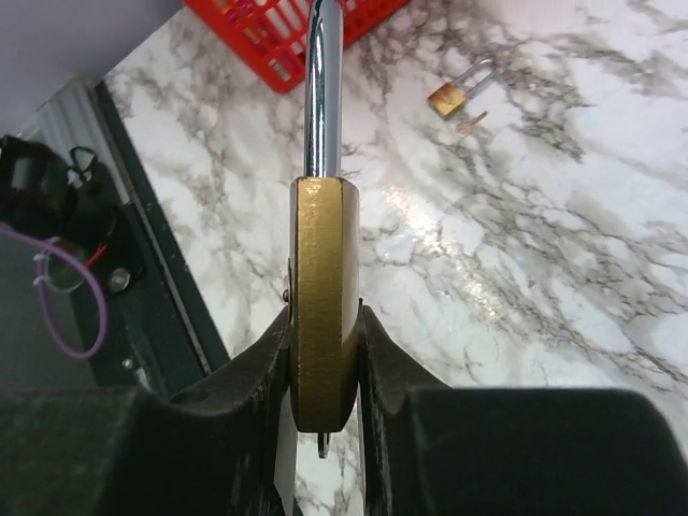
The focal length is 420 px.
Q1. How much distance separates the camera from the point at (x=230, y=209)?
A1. Maybe 0.482 meters.

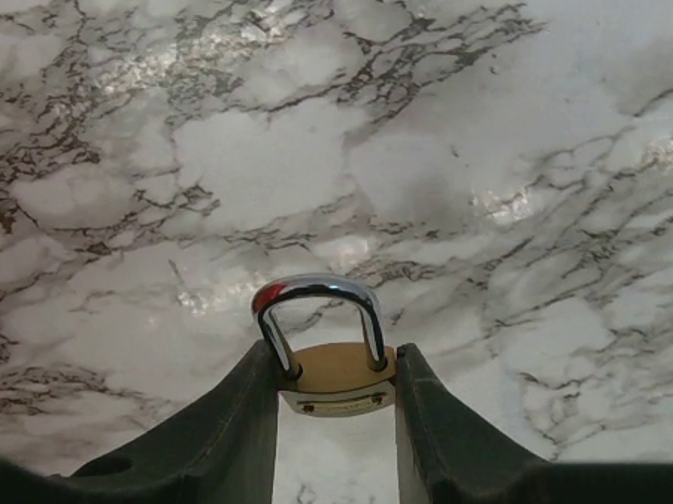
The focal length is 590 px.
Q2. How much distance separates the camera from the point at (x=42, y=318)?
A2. Maybe 0.224 meters.

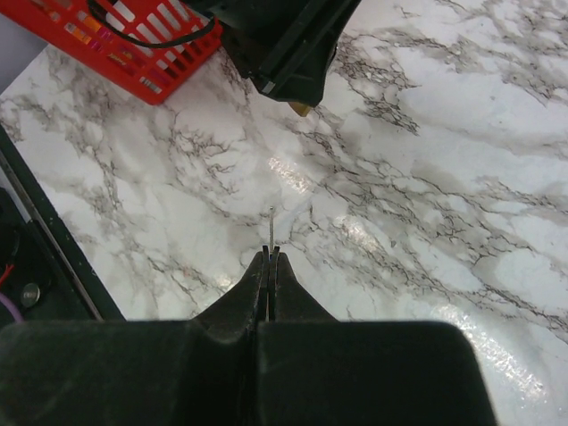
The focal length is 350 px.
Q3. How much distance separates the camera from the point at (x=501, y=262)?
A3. Maybe 0.313 meters.

